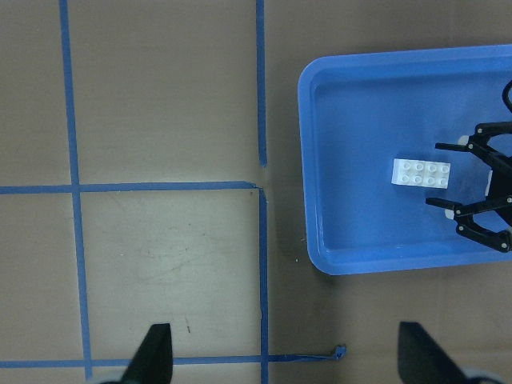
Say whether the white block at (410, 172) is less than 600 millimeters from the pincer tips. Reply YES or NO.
YES
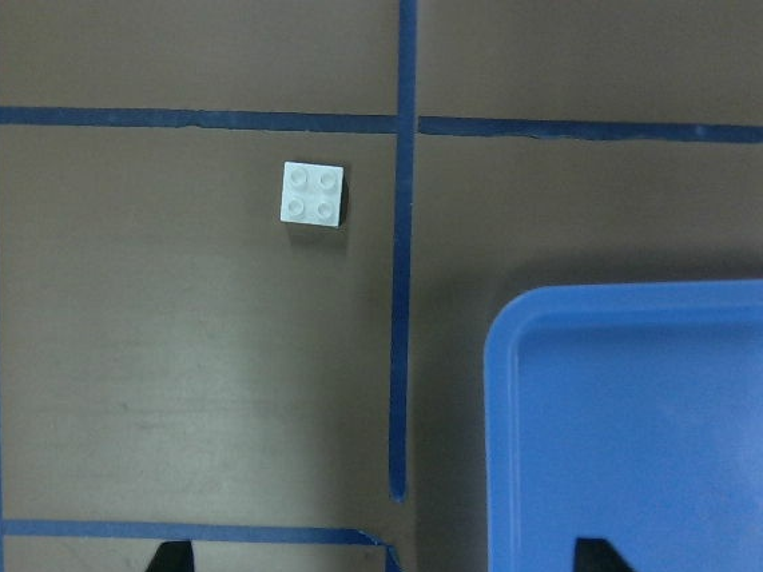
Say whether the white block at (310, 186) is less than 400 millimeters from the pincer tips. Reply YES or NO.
YES
